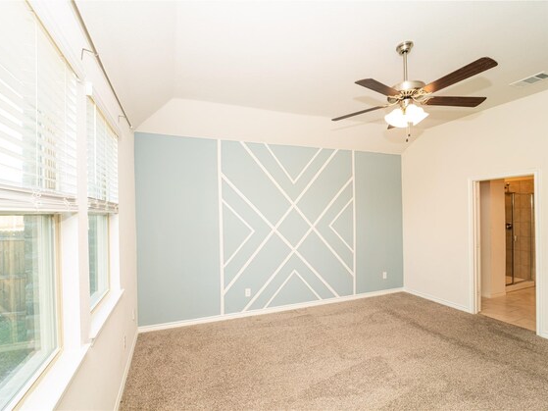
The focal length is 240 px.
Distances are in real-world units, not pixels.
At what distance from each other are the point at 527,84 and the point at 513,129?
2.13 feet

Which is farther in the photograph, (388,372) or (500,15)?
(388,372)

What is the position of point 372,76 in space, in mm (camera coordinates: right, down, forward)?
(991, -1325, 2569)

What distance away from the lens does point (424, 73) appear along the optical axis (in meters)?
2.59

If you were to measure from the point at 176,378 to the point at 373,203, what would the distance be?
4059 millimetres

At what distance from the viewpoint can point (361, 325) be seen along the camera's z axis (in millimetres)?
3430

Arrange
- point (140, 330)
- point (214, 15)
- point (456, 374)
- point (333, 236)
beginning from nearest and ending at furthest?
point (214, 15)
point (456, 374)
point (140, 330)
point (333, 236)

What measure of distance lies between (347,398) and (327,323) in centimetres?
139

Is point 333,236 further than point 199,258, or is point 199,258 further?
point 333,236

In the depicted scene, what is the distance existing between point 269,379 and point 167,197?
97.3 inches

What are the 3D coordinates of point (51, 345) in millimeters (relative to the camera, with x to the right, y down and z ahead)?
(-1111, 698, 1148)

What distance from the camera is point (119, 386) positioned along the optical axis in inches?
77.3

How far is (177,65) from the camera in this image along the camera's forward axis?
7.22 feet

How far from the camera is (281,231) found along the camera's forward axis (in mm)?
3979

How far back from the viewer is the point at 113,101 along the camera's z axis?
196cm

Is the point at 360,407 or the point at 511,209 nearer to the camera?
the point at 360,407

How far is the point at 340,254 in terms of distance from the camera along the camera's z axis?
14.4 feet

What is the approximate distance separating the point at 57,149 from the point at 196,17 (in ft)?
4.31

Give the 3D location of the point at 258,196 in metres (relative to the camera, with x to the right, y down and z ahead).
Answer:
(-0.26, -0.14, 3.81)

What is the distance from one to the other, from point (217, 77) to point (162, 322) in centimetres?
313

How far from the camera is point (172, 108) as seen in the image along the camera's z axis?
2.94 metres

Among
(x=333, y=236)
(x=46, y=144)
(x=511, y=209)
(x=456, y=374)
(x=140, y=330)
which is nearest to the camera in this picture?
(x=46, y=144)

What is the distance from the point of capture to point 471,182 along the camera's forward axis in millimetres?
3897
